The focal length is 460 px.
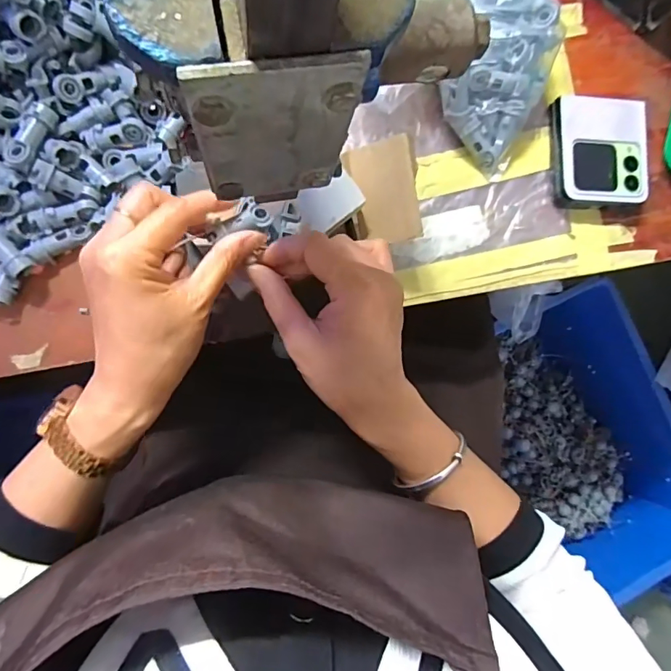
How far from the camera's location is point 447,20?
16.8 centimetres

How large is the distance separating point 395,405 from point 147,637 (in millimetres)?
165

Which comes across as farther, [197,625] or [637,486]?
[637,486]

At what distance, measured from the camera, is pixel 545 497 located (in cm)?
98.6

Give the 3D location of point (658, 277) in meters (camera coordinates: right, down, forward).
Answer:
(0.915, -0.164, 1.316)

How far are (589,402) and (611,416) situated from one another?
0.061m

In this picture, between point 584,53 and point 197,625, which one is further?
point 584,53

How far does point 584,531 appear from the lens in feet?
3.215

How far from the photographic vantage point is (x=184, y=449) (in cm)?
40.5

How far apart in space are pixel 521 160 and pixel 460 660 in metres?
0.361

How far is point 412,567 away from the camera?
0.239m

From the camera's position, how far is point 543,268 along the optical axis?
391mm

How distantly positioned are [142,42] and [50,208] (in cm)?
24.9

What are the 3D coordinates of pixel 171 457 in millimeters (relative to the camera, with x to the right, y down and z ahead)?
(-142, 106, 403)

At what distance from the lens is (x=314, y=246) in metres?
0.260

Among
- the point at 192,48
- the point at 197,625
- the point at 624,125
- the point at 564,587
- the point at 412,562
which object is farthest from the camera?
the point at 624,125

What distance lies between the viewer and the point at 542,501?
99.0 cm

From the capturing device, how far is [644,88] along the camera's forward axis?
0.421 metres

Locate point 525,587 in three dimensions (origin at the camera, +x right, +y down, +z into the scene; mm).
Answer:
(127, 168, 310)

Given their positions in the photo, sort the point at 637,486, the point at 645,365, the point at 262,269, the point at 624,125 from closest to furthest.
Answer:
the point at 262,269, the point at 624,125, the point at 645,365, the point at 637,486

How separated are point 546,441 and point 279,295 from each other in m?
0.867

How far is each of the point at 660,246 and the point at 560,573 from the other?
29.4cm

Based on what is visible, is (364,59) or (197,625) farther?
(197,625)
